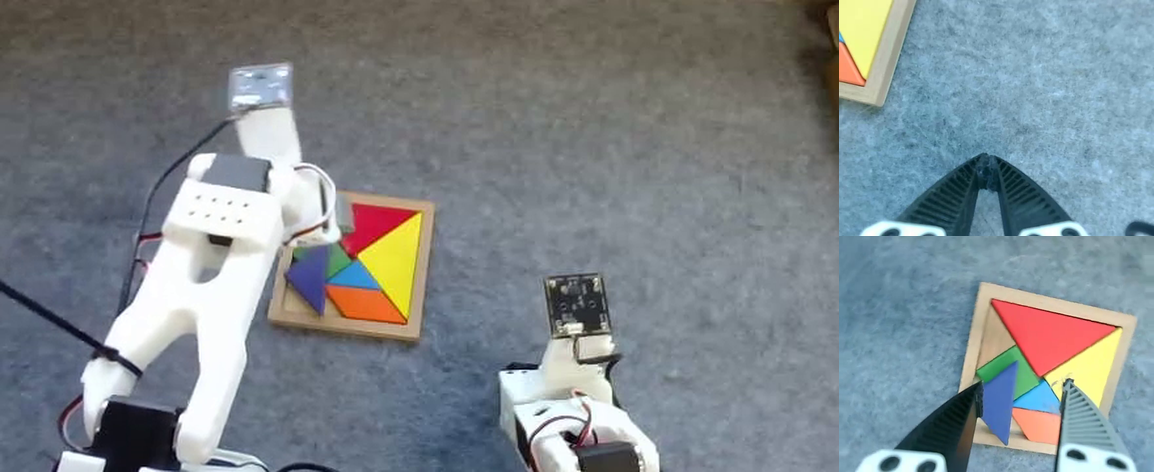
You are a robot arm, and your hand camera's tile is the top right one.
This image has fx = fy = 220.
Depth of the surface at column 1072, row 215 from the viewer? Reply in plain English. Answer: The distance from the camera to the surface at column 1072, row 215 is 12.9 centimeters.
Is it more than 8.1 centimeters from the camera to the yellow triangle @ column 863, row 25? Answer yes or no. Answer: Yes.
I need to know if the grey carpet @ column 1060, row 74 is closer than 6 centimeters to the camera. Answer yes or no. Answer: No.
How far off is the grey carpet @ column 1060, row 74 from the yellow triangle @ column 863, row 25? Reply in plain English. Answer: The 3D distance between the yellow triangle @ column 863, row 25 and the grey carpet @ column 1060, row 74 comes to 13.1 centimeters.
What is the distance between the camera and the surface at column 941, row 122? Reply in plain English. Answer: Looking through the camera, the surface at column 941, row 122 is about 14.1 centimeters away.
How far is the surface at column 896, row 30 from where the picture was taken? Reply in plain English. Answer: The surface at column 896, row 30 lies at roughly 14.3 centimeters from the camera.
